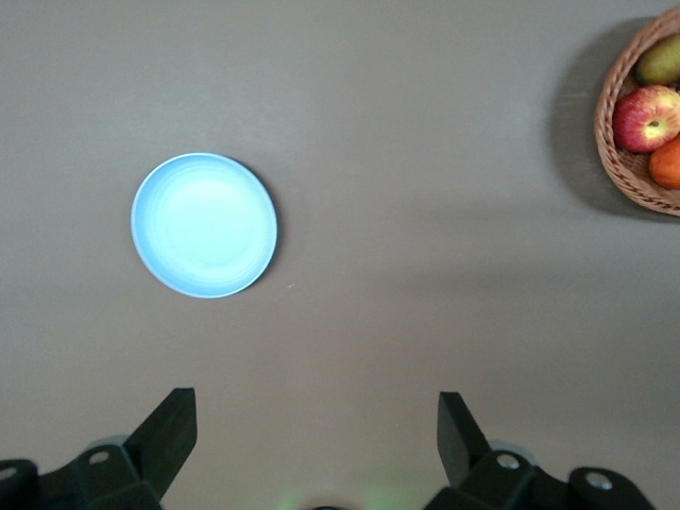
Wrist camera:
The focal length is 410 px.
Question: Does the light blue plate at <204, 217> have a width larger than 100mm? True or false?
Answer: True.

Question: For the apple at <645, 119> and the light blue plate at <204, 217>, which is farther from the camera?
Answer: The light blue plate.

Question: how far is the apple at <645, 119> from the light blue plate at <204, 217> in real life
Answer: 22.2in.

